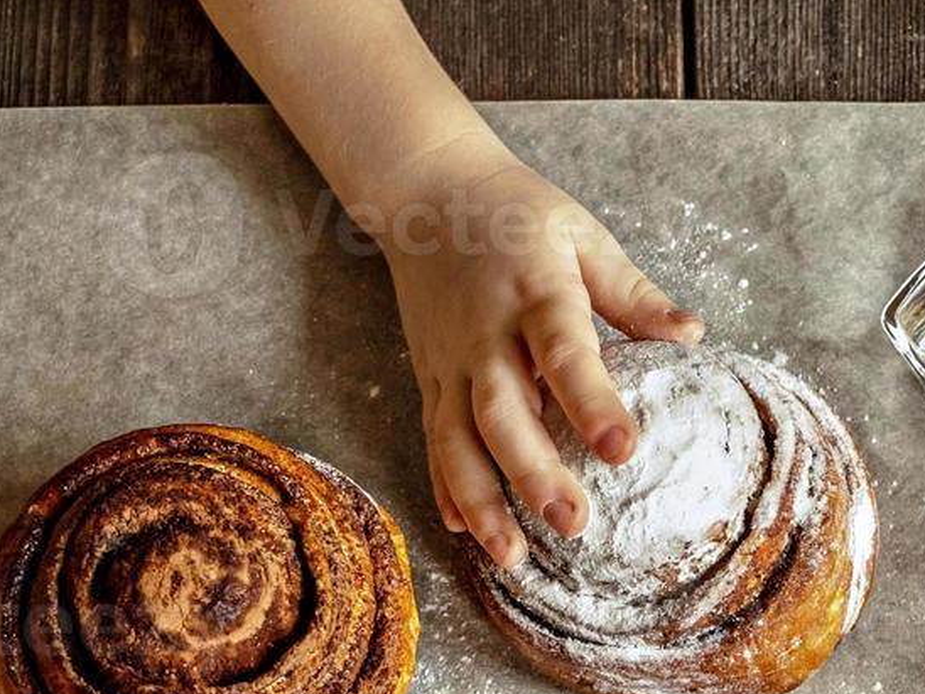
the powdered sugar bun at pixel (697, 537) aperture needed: 104 millimeters.
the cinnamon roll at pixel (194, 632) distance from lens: 555 millimeters.
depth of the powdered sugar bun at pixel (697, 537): 591 millimeters.
